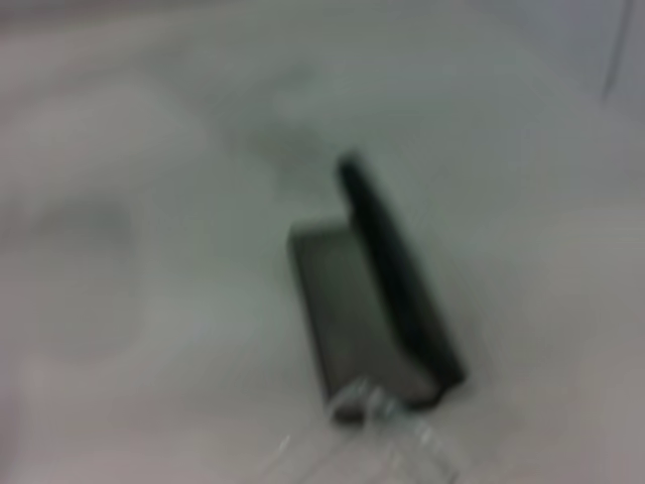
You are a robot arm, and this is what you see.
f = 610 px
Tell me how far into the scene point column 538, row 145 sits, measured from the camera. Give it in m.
Around 0.541 m.
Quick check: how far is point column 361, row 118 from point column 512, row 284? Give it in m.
~0.225 m
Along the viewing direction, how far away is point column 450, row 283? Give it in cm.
Maybe 44.2 cm.
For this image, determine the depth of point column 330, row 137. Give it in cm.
Roughly 55.9 cm from the viewpoint.
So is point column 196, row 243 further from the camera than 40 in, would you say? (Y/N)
N
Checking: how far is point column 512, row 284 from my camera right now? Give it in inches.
Looks like 17.3 in.
